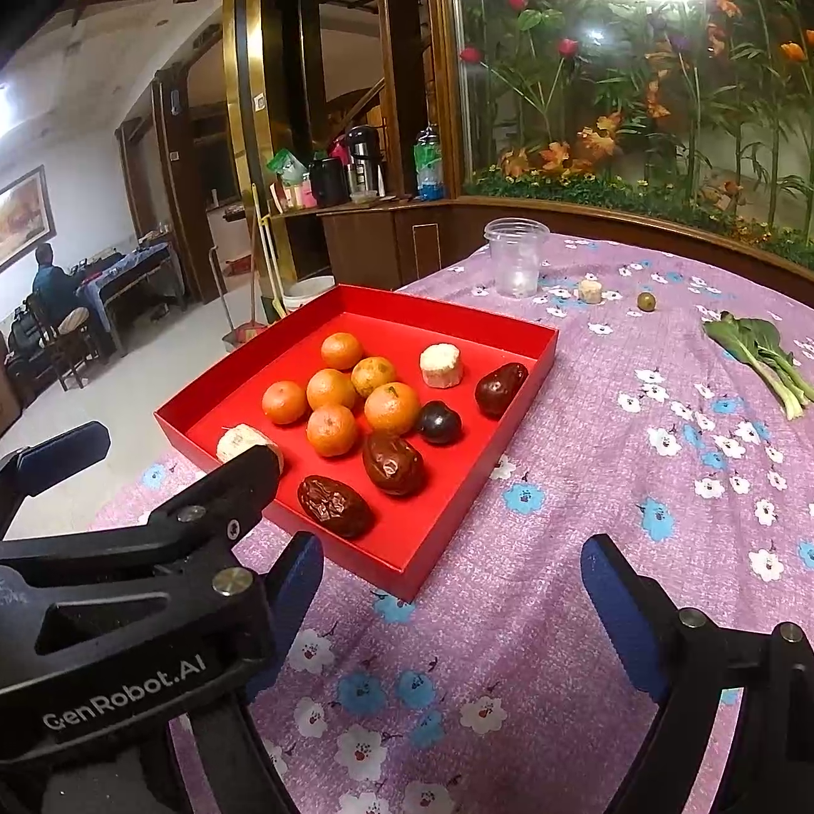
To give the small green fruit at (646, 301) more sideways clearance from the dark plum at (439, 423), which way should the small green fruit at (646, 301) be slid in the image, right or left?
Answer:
right
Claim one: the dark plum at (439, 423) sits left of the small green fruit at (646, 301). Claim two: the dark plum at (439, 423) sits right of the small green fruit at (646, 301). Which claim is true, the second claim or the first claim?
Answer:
the first claim
